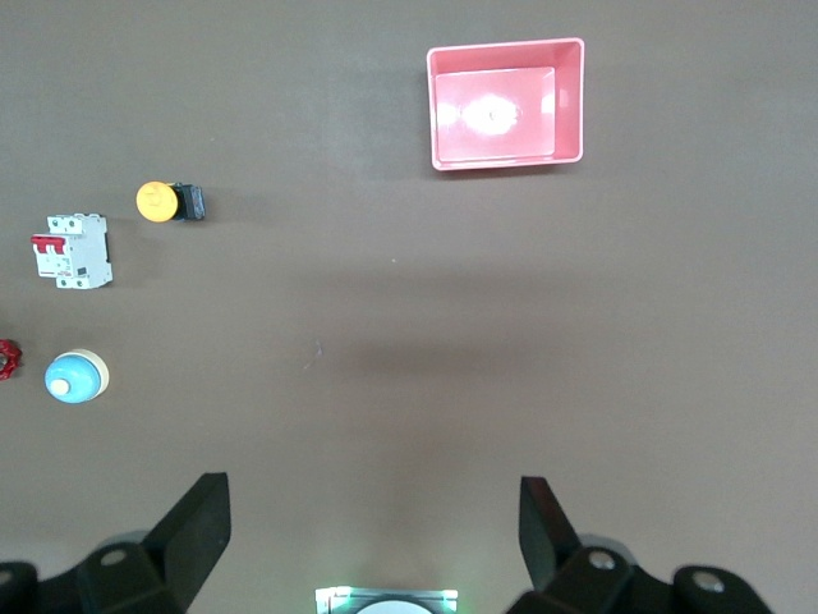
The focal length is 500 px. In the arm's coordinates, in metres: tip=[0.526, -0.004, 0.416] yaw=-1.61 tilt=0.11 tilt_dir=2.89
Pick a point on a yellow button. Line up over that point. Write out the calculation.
Yellow button: pixel (157, 204)
Going straight down, the gripper lands at: (407, 280)
Offset right in the image ≈ -0.240 m
Offset up in the image ≈ 0.093 m
Image right, in the arm's axes = (cos(yaw), sin(yaw)) = (cos(-1.61), sin(-1.61)) = (-0.039, -0.999)
Image up, in the arm's axes = (-sin(yaw), cos(yaw)) = (0.999, -0.039)
Move = offset right · image right + offset up · image up = -0.240 · (-0.039, -0.999) + 0.093 · (0.999, -0.039) = (0.102, 0.236) m
Goal = tip + move = (0.526, -0.004) + (0.102, 0.236) = (0.628, 0.232) m
Length of the move = √(0.102² + 0.236²) = 0.257 m
Lined up before moving (within 0.02 m)? 0.257 ≥ 0.02, so no
